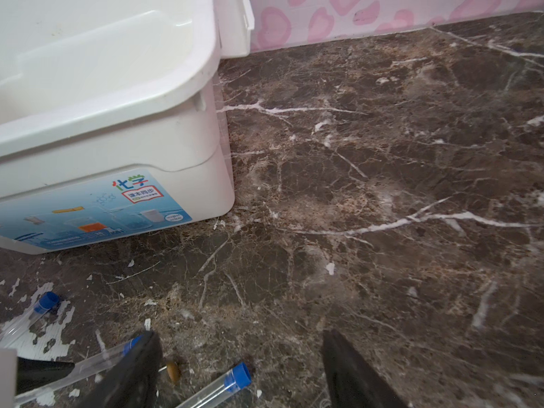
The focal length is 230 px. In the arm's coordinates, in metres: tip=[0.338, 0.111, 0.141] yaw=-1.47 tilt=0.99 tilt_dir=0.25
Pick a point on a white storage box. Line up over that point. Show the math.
White storage box: at (88, 152)
Going straight down, the gripper lands at: (268, 346)
Offset right in the image ≈ -0.091 m
Offset up in the image ≈ 0.099 m
Image right, in the arm's axes = (cos(yaw), sin(yaw)) = (cos(-1.47), sin(-1.47)) = (0.101, -0.995)
Image up, in the arm's axes = (-sin(yaw), cos(yaw)) = (0.995, 0.101)
Move = offset right × image right + offset up × image up = -0.091 × (0.101, -0.995) + 0.099 × (0.995, 0.101) = (0.089, 0.101) m
Goal = tip + move = (0.338, 0.111) + (0.089, 0.101) = (0.427, 0.212) m
Length of the move = √(0.089² + 0.101²) = 0.135 m
Already lined up (within 0.02 m)? 0.135 ≥ 0.02, so no
